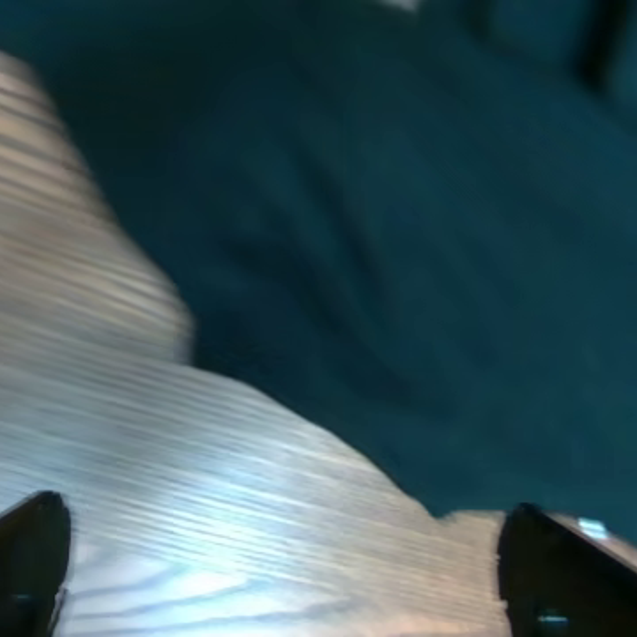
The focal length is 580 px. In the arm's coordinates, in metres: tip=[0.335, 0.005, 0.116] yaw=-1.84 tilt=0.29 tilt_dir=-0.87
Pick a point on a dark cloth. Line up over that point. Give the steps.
Dark cloth: at (489, 223)
Where the gripper would land: (231, 338)
Gap right in the picture ≈ 0.099 m
Gap up in the picture ≈ 0.043 m
Picture right, in the arm's axes = (cos(yaw), sin(yaw)) = (cos(-1.84), sin(-1.84)) = (-0.266, -0.964)
Picture up, in the arm's axes = (-sin(yaw), cos(yaw)) = (0.964, -0.266)
Move = gap right * picture right + gap up * picture up = 0.099 * (-0.266, -0.964) + 0.043 * (0.964, -0.266) = (0.015, -0.107) m
Goal = tip + move = (0.335, 0.005) + (0.015, -0.107) = (0.350, -0.102) m
Distance to move = sqrt(0.015^2 + (-0.107)^2) = 0.108 m
Lined up before the move (within 0.02 m)? 0.108 >= 0.02, so no
